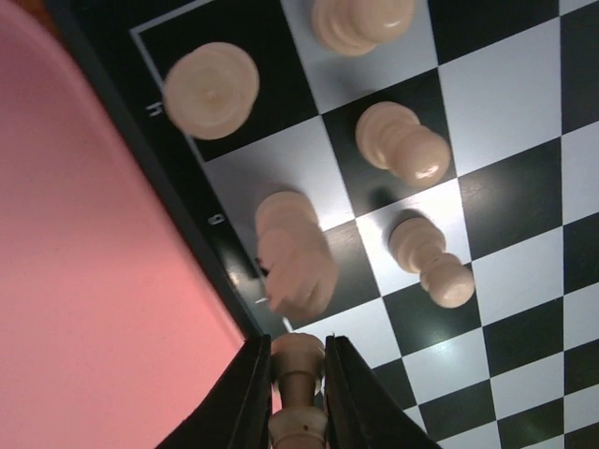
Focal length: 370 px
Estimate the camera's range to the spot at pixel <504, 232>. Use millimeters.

about 115 millimeters

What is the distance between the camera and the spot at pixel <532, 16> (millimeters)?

about 88 millimeters

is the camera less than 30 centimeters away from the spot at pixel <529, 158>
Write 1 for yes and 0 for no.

1

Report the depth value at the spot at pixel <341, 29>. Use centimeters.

about 7.2 centimeters

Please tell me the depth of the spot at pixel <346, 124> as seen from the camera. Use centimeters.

about 9.3 centimeters

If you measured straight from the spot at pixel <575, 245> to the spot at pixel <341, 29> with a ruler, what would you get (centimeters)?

about 10.9 centimeters

